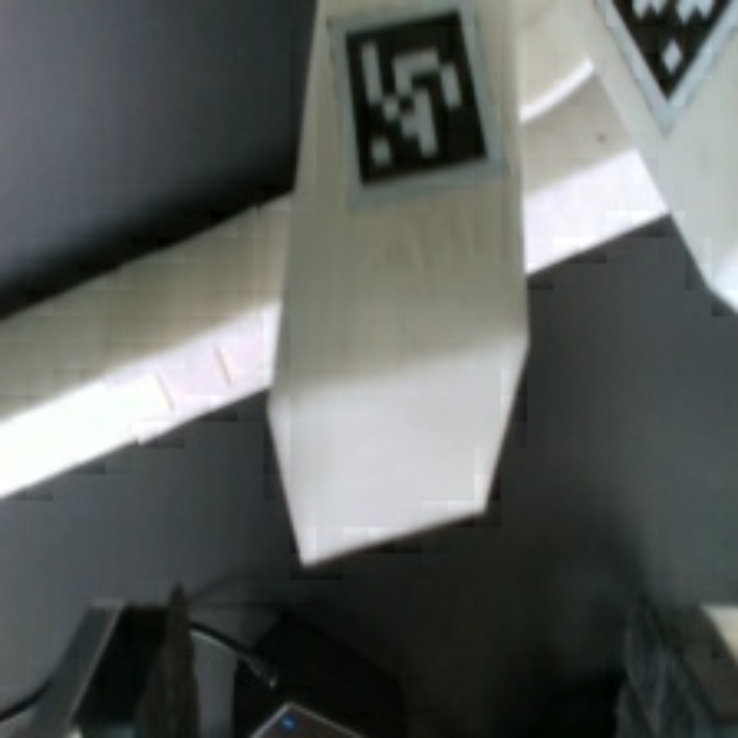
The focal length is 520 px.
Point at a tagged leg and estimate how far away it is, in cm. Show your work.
Pixel: (403, 298)
Endpoints: (288, 269), (526, 298)
Size in pixels = √((526 - 288)² + (298 - 269)²) = 240 px
Real size ≈ 3.4 cm
Depth = focal length · real size / size in pixels = 520 · 3.4 / 240 = 7.4 cm
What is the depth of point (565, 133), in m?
0.167
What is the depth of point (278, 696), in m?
0.301
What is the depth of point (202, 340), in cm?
16.7
